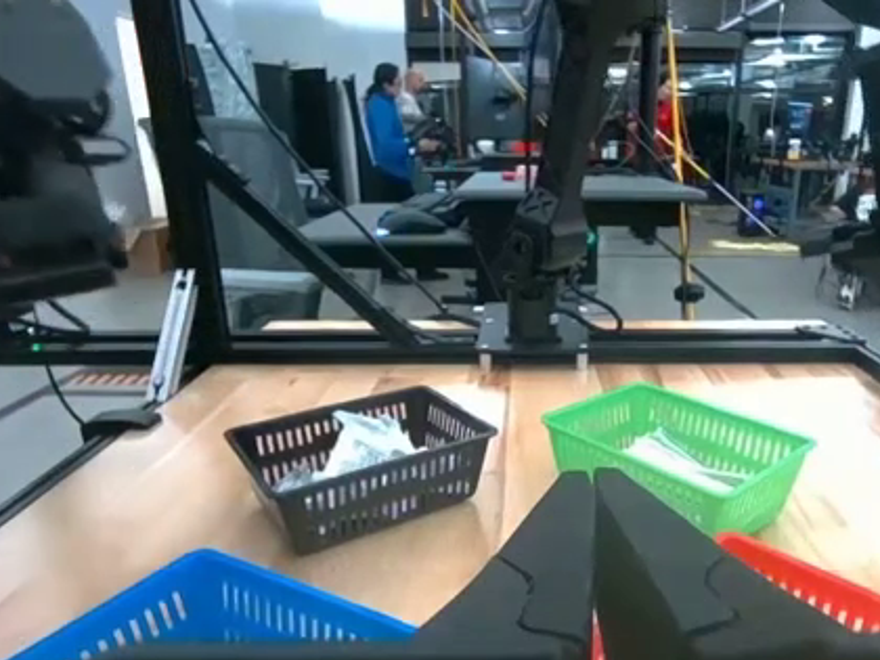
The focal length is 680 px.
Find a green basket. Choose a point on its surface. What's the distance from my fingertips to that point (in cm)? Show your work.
Where the fingertips would meet: pixel (601, 496), depth ≈ 10.9 cm
Green basket: pixel (734, 443), depth ≈ 48.5 cm
Forward = object depth - fingertip depth = 48.5 - 10.9 = 37.6 cm
Right of the fingertips ≈ 13.2 cm
Down from the fingertips ≈ 2.6 cm
Straight-line distance = √(forward² + right² + down²) = √(37.6² + 13.2² + 2.6²) = 39.9 cm
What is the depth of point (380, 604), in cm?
37.7
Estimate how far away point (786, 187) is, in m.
4.101
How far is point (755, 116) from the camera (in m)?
4.048
